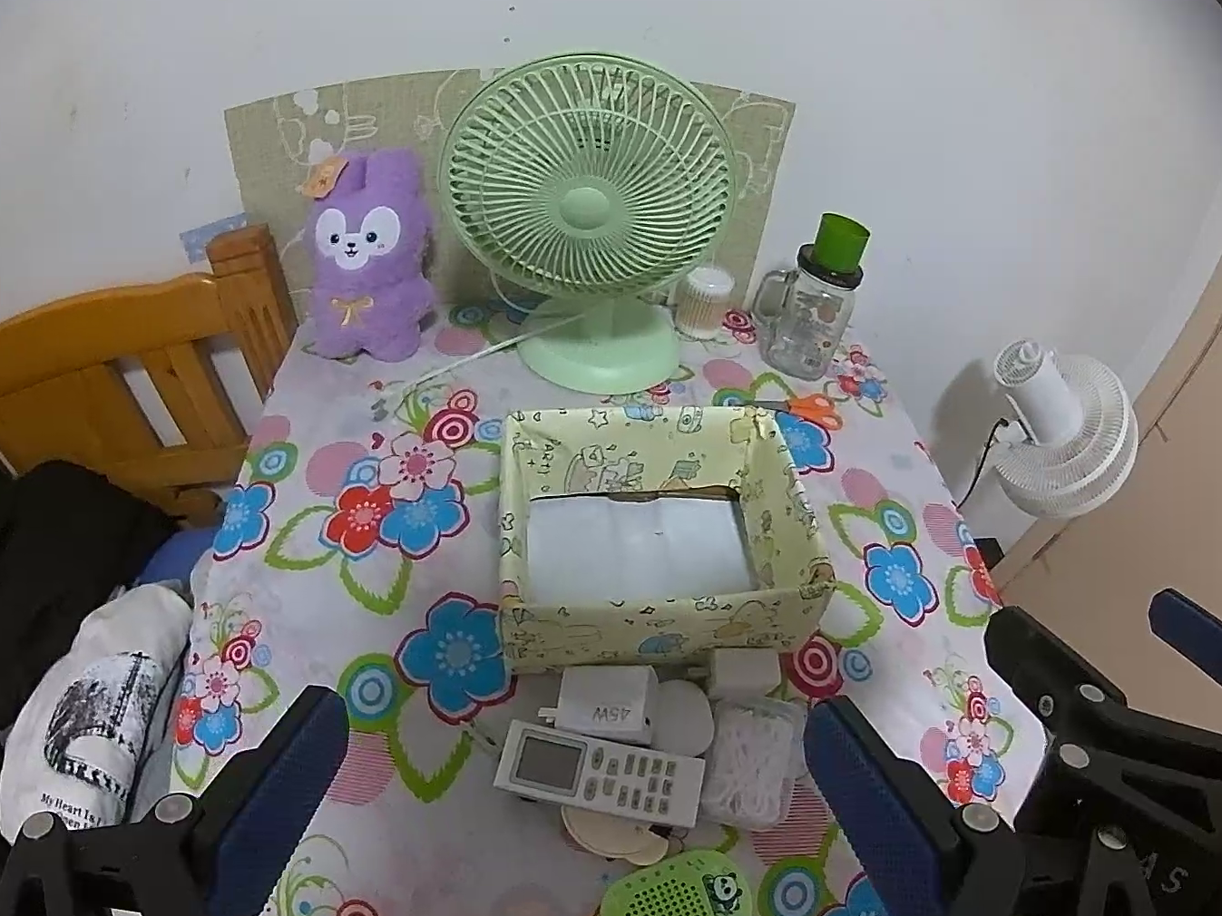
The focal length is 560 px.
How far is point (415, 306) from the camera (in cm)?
51.7
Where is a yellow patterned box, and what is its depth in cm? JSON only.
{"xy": [685, 450], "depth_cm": 40.8}
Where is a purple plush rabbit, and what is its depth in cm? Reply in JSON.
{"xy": [367, 229], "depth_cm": 45.4}
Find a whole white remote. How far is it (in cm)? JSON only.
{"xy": [645, 785], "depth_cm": 30.3}
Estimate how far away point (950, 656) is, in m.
0.388
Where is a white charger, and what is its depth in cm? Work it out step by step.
Position in the image: (610, 703)
Edge pixels: (559, 696), (654, 706)
Apparent span = √((654 - 559)² + (706 - 696)²) = 96 px
Actual span ≈ 6.0 cm
Depth = focal length · actual span / apparent span = 560 · 6.0 / 96 = 35.0 cm
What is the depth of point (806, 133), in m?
0.460
